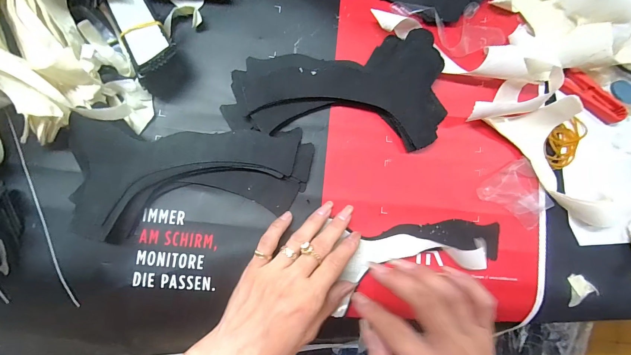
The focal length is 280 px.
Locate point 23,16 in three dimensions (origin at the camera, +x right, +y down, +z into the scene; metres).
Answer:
(-0.235, -0.129, 0.229)

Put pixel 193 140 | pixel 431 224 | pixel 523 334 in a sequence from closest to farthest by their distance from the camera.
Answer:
pixel 193 140 → pixel 431 224 → pixel 523 334

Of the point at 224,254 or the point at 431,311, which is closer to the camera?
the point at 431,311

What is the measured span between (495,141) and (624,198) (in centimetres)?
16.3

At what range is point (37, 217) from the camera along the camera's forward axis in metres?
0.248

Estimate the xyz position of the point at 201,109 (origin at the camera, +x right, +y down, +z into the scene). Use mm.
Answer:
(-109, -65, 272)

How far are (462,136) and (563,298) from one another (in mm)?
196

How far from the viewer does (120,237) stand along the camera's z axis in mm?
246

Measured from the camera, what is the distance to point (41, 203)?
9.76 inches

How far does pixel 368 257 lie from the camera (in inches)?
10.51

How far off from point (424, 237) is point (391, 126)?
0.114 meters

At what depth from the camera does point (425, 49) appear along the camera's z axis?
28.0 centimetres

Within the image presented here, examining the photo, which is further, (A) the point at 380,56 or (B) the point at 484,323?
(A) the point at 380,56

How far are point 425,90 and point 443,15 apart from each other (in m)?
0.084

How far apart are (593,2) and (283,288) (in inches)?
15.93

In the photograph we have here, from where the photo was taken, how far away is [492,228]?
11.19 inches

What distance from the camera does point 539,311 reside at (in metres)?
0.288

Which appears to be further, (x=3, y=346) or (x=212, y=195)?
(x=3, y=346)

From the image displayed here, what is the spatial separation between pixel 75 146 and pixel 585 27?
502 millimetres

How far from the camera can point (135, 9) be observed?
0.235 m

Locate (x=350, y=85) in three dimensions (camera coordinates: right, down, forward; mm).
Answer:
(34, -87, 272)

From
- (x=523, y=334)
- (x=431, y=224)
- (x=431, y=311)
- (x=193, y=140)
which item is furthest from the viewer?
(x=523, y=334)

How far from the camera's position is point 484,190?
0.289 metres
